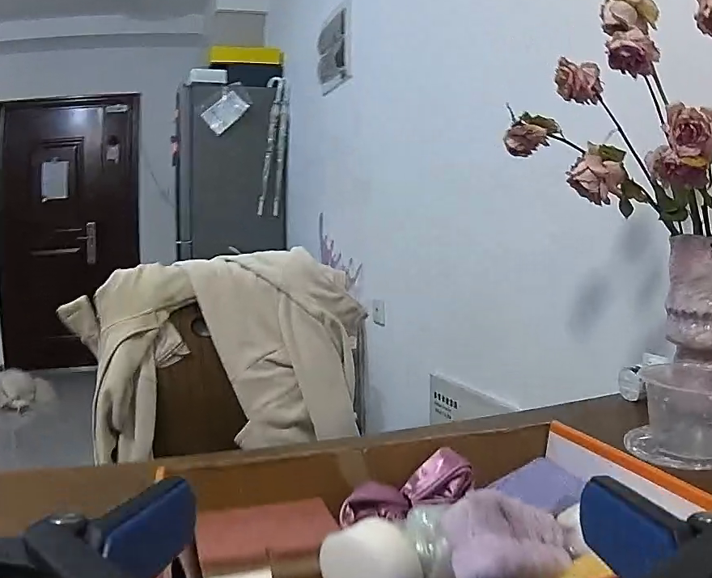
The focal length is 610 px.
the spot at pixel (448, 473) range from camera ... 0.42 metres.
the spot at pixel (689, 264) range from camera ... 0.69 metres.
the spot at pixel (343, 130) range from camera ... 2.27 metres.
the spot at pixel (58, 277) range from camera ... 4.20 metres.
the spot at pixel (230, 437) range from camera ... 1.12 metres.
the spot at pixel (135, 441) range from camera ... 1.02 metres.
